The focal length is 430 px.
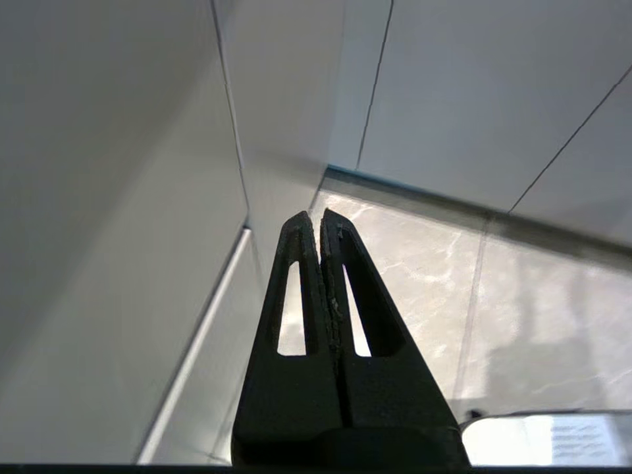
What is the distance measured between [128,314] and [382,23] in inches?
22.22

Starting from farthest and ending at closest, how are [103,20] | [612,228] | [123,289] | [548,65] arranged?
[612,228], [548,65], [123,289], [103,20]

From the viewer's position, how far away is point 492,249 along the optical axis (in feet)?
3.202

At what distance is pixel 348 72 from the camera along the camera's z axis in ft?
2.347

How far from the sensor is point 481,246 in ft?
3.207

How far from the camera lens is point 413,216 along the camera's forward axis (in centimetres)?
100.1

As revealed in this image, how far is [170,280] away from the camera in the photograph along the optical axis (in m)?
0.288

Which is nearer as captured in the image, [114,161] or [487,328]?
[114,161]

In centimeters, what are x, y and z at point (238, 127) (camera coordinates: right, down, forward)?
(-6.1, -8.5, 33.0)

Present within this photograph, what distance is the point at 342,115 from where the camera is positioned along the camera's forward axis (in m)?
0.804

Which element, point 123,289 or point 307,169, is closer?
point 123,289

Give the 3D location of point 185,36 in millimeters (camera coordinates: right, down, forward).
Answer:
(-68, -104, 218)

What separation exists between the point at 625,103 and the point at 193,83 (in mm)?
644

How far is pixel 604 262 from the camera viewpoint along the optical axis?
0.966 m

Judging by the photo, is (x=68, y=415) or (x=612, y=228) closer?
(x=68, y=415)

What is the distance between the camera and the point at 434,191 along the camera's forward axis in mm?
921

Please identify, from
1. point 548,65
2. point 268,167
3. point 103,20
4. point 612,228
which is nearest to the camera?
point 103,20

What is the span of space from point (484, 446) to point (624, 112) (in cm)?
50.3

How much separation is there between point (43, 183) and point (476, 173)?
802 millimetres

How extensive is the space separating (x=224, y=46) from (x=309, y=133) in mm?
355

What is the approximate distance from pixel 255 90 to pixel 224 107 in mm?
60

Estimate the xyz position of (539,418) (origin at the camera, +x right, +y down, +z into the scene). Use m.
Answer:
(0.284, 0.232, 0.570)

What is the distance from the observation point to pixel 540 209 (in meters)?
0.869
